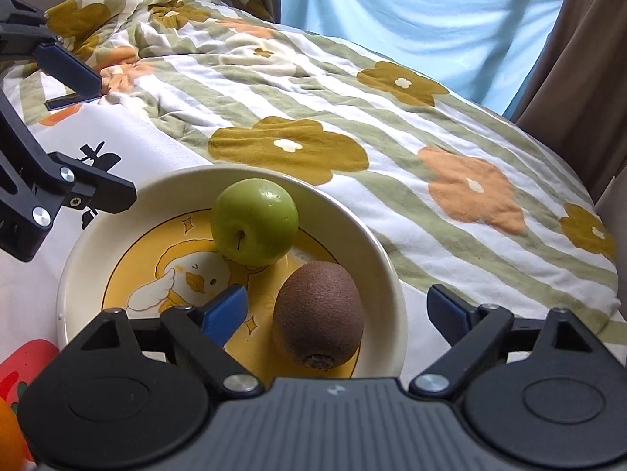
What's the green apple's width? A rough figure will do.
~54 mm
The green apple — depth? A rough figure will do.
~181 mm
What's the depth to the printed cloth? A rough figure will do.
~274 mm
Along the viewing direction, how far away is the cream bowl? A rough figure will do.
~188 mm
